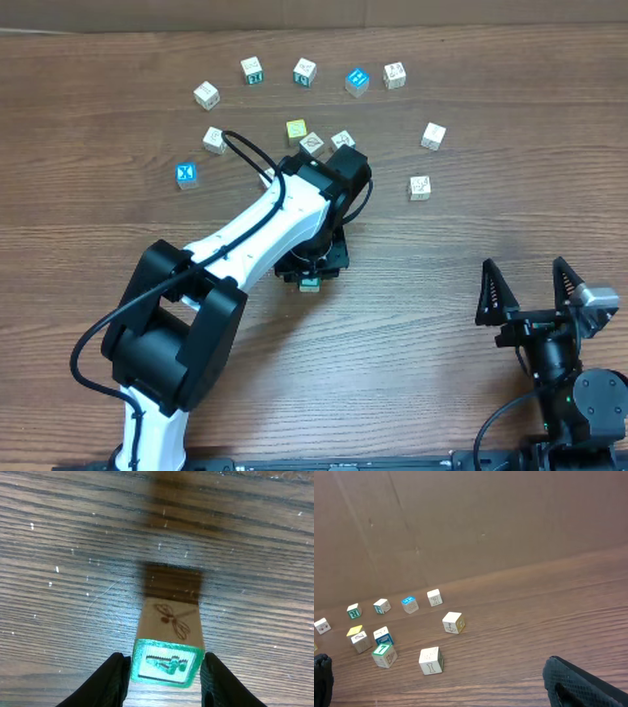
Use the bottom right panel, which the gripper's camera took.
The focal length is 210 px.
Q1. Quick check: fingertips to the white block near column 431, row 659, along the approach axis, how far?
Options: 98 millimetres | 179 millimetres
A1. 179 millimetres

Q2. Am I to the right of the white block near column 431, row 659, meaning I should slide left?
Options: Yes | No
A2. Yes

